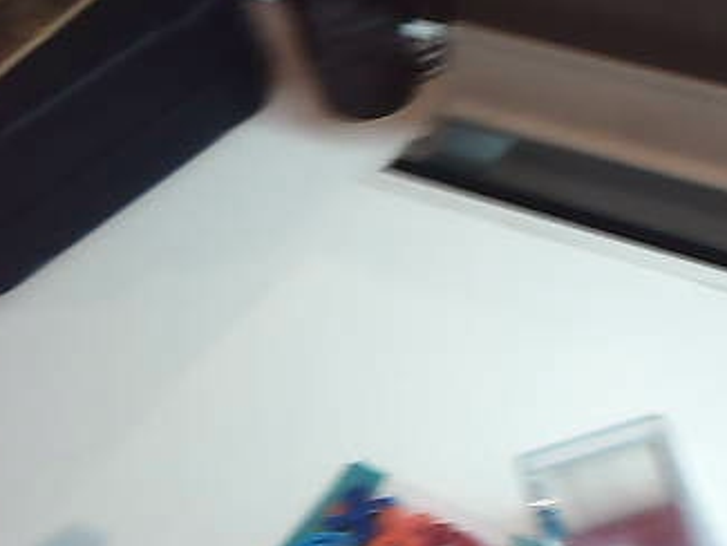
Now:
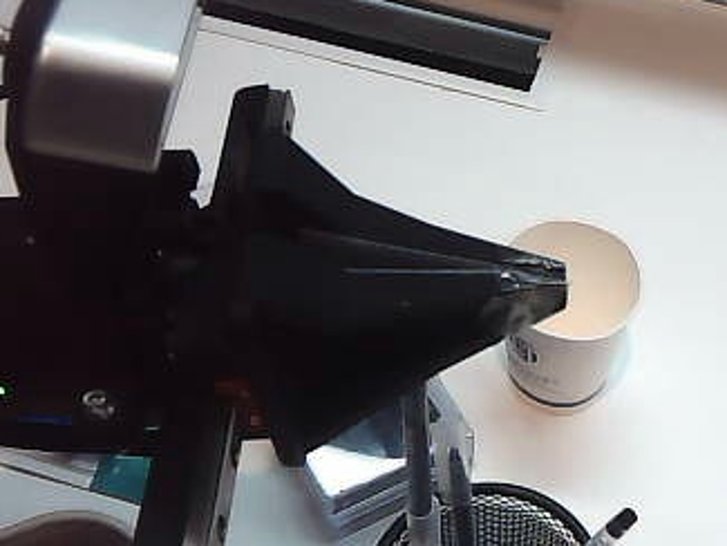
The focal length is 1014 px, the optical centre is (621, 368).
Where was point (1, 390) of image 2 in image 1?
moved
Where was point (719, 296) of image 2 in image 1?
out of view
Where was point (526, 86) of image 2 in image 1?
out of view
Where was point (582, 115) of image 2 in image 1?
out of view
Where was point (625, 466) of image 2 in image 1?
out of view
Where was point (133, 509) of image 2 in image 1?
out of view
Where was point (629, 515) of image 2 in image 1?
out of view
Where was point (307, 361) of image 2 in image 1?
out of view
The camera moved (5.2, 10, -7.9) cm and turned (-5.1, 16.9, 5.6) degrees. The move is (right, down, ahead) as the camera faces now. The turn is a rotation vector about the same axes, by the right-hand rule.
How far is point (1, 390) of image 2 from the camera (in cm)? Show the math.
Match in image 1: it moved, so can't triangulate
Depth by eye ~ 24.6 cm
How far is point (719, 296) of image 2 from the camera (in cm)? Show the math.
Match in image 1: out of view, so can't triangulate
Depth by eye ~ 60.2 cm
